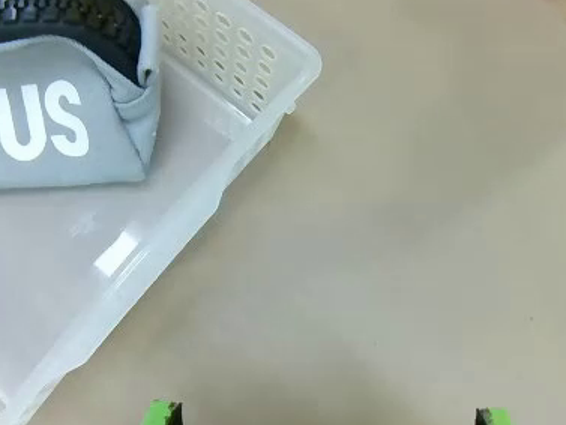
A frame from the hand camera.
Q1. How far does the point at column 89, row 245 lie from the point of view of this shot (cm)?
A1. about 25.5 centimetres

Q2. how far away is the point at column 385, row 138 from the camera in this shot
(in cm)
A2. about 26.4 centimetres

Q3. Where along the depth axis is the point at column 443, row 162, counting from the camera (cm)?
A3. about 26.0 centimetres

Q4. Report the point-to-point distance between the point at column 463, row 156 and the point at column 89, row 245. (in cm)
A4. about 18.9 centimetres

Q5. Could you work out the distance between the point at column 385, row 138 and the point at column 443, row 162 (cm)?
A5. about 3.1 centimetres

